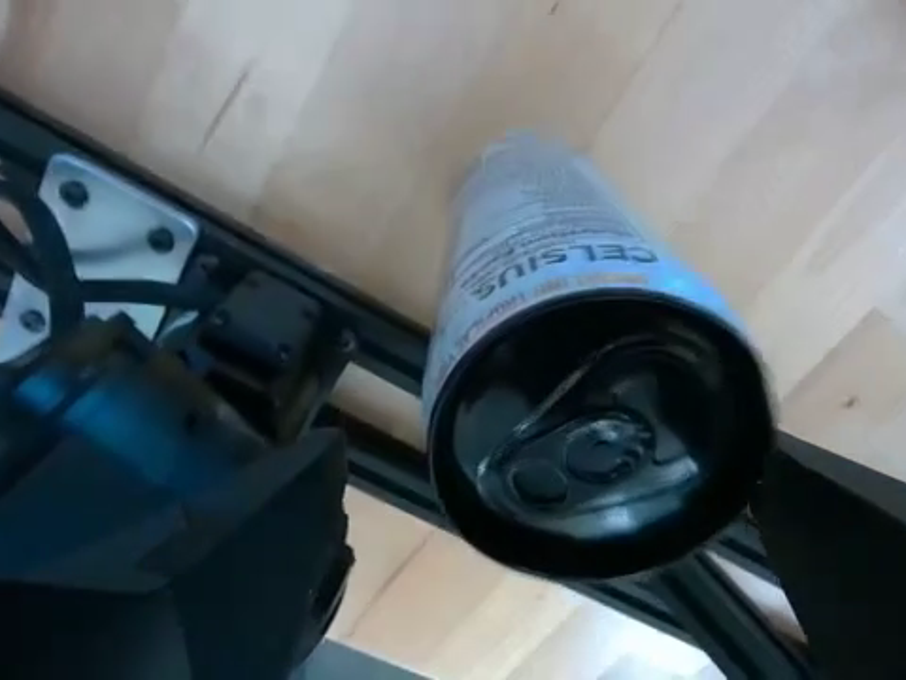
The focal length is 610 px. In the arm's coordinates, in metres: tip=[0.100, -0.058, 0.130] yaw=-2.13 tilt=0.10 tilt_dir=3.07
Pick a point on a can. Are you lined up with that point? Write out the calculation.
Can: at (595, 395)
Where the gripper would land: (537, 453)
Gap right in the image ≈ 0.007 m
Gap up in the image ≈ 0.016 m
Image right, in the arm's axes = (cos(yaw), sin(yaw)) = (cos(-2.13), sin(-2.13)) = (-0.531, -0.848)
Image up, in the arm's axes = (-sin(yaw), cos(yaw)) = (0.848, -0.531)
Move = gap right * image right + gap up * image up = 0.007 * (-0.531, -0.848) + 0.016 * (0.848, -0.531) = (0.010, -0.014) m
New position = tip + move = (0.100, -0.058) + (0.010, -0.014) = (0.110, -0.072) m
Distance to move = sqrt(0.010^2 + (-0.014)^2) = 0.017 m
Lined up (within 0.02 m)? 0.017 < 0.02, so yes
